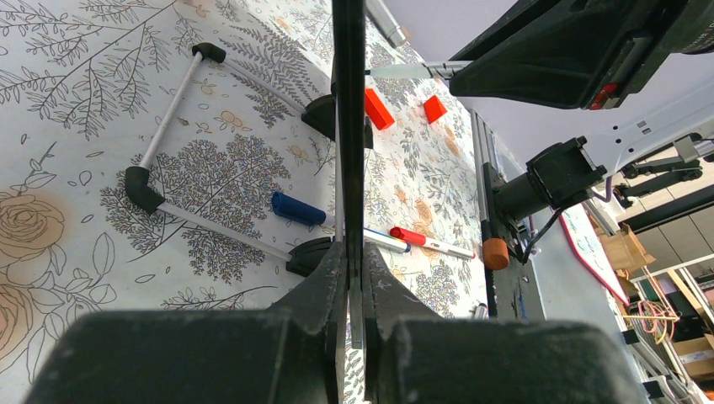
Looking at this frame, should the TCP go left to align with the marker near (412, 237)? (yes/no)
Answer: no
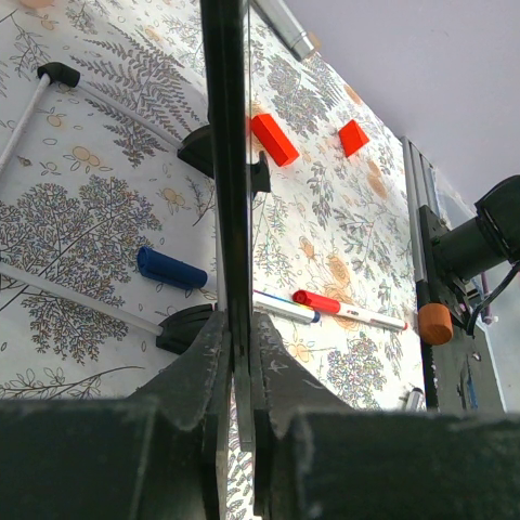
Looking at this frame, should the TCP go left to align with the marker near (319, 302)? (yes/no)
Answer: no
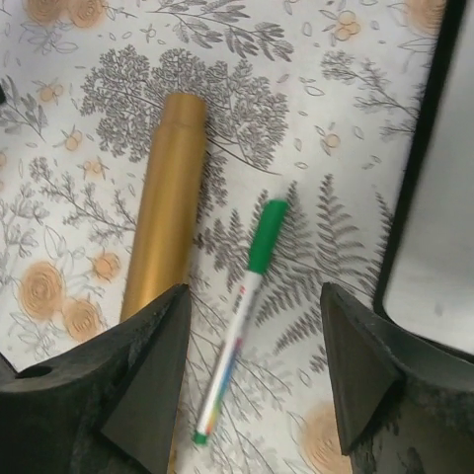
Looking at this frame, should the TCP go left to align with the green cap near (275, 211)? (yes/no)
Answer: no
